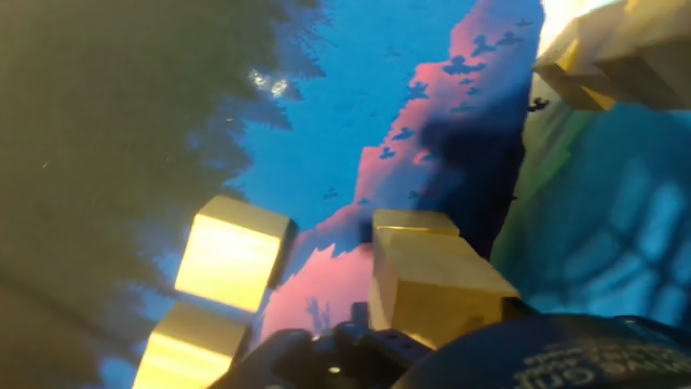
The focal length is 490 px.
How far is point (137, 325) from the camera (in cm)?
41.2
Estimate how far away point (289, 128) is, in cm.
38.2
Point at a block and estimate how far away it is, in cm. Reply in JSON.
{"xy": [239, 231], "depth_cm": 33.9}
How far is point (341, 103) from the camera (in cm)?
38.0
